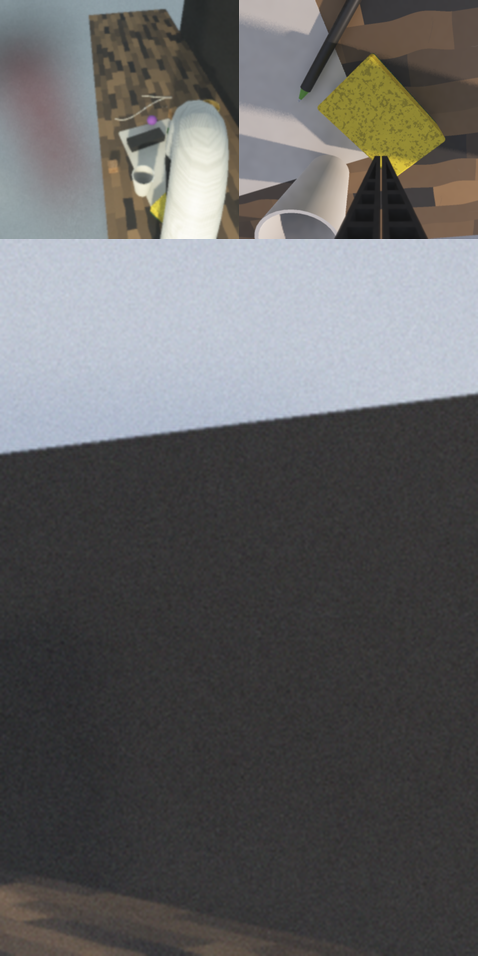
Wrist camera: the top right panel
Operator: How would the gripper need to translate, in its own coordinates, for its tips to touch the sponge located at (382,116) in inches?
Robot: 0.0 right, 0.7 up and 1.9 forward
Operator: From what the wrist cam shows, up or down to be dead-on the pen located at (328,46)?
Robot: up
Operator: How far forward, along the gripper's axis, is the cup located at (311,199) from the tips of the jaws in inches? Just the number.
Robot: 0.5
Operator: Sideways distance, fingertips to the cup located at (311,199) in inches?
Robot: 2.1 left
